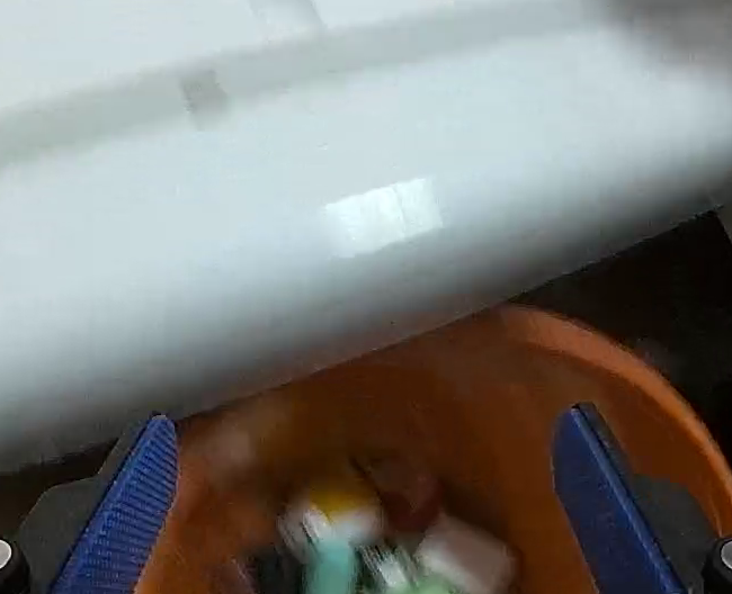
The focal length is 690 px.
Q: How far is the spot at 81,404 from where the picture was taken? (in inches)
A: 5.8 inches
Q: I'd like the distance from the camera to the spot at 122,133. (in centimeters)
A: 16.2 centimeters
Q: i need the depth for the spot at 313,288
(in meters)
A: 0.161 meters
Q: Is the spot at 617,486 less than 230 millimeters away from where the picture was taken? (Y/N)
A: Y
